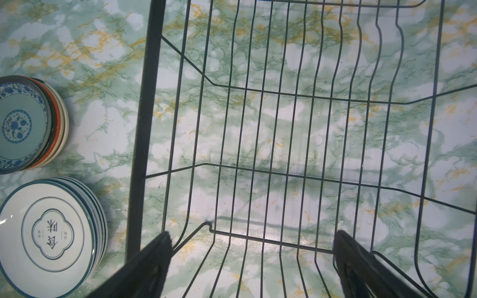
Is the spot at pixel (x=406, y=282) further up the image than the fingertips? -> No.
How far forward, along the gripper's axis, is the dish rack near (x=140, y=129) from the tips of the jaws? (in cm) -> Ignoring sideways offset, the dish rack near (x=140, y=129) is ahead of the fingertips along the approach axis by 6.5 cm.
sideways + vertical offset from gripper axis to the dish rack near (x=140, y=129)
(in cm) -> The sideways and vertical offset from the gripper's axis to the dish rack near (x=140, y=129) is 9.0 cm left and 3.8 cm up.
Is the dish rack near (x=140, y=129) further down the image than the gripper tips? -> No.
